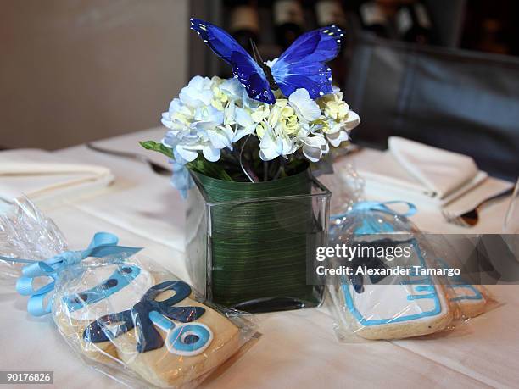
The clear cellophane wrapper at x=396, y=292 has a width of 11.9 cm.
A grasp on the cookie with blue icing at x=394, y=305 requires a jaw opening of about 7.9 cm.
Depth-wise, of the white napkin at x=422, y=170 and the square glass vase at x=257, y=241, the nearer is the square glass vase.
